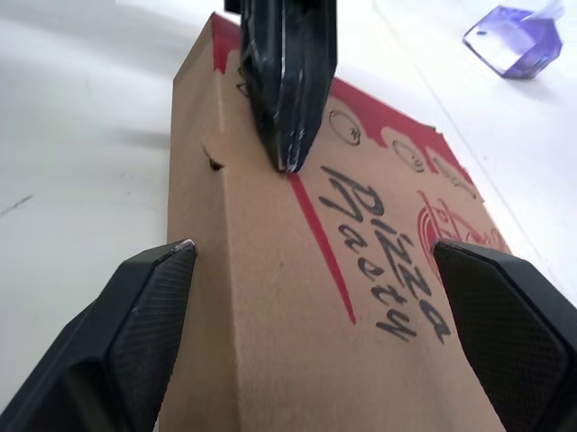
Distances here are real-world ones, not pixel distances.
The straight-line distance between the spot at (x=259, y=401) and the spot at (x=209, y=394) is 12mm.
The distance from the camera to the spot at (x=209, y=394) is 79mm.
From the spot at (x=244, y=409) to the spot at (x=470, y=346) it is 55mm.
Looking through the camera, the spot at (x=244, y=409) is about 72mm away.
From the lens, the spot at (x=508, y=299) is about 69mm away.
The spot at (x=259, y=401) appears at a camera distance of 75mm.
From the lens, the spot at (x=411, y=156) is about 201mm away.
